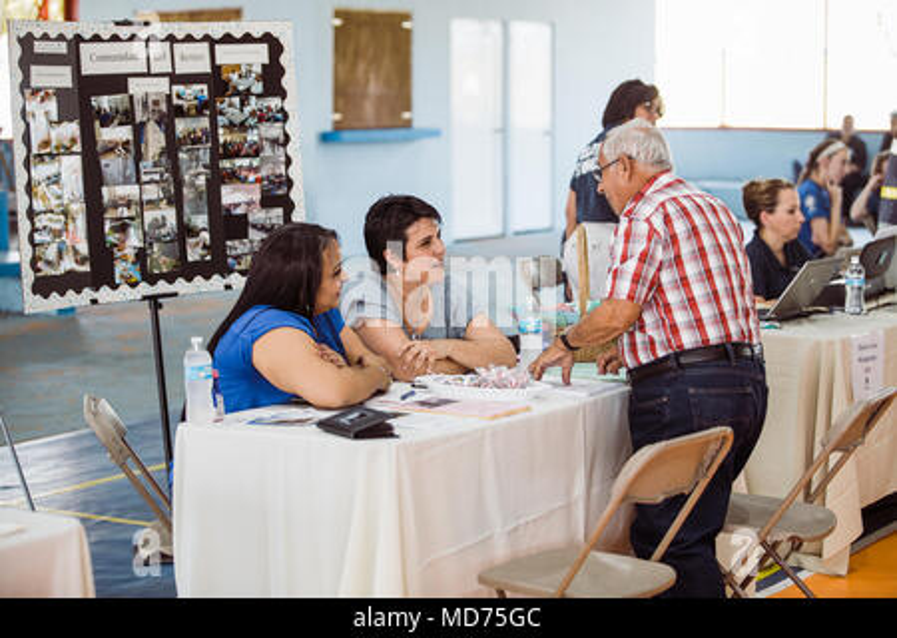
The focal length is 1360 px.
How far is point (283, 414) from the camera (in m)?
3.17
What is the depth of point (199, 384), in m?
3.11
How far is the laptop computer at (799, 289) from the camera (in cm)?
464.5
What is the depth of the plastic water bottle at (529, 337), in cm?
388.3
